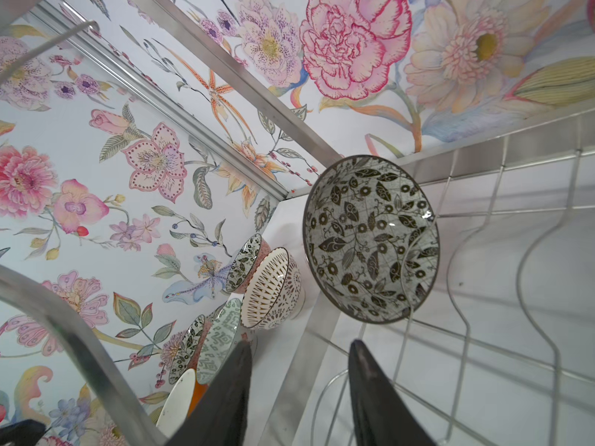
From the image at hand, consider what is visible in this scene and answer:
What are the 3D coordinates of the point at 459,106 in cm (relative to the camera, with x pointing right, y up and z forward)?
(18.8, 12.7, 28.3)

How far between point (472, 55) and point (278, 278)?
35.7cm

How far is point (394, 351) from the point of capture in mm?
221

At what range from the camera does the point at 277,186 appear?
0.717 m

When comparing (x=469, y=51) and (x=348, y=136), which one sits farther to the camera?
(x=348, y=136)

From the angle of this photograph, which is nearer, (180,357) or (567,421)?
(567,421)

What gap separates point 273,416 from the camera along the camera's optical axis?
0.202 metres

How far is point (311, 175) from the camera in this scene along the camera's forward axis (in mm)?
586

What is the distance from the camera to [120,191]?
0.566m

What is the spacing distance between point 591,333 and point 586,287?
0.025 m

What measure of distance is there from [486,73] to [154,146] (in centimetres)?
64.5

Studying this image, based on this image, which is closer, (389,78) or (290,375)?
(290,375)

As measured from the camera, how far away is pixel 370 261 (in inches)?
9.01

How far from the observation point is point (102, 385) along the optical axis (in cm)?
15.2

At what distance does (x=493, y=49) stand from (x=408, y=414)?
29.9 centimetres

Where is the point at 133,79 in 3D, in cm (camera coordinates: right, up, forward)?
(-37.6, 30.9, 55.7)

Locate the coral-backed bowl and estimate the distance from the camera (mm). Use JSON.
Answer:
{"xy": [370, 239], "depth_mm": 234}

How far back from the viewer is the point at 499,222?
0.666 feet
